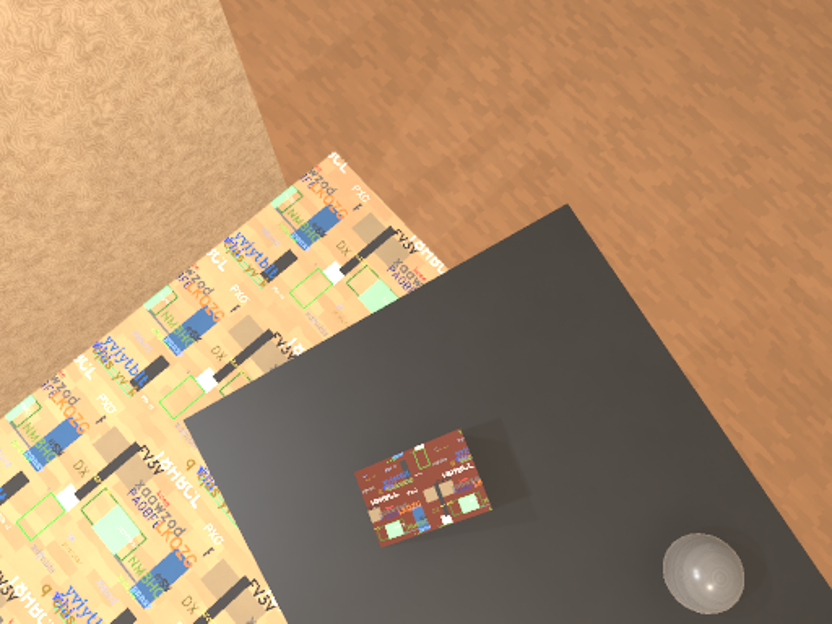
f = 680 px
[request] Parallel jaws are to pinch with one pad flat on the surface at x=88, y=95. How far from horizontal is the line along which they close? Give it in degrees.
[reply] 0 deg
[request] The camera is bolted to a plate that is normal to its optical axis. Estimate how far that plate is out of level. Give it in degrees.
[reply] 14 deg
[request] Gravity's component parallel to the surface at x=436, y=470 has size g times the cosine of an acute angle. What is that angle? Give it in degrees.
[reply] 56 deg
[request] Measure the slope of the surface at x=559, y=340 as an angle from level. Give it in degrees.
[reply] 0 deg
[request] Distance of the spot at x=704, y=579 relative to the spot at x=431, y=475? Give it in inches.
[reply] 9.6 in
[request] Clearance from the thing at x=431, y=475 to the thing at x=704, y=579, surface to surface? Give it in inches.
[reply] 6.5 in
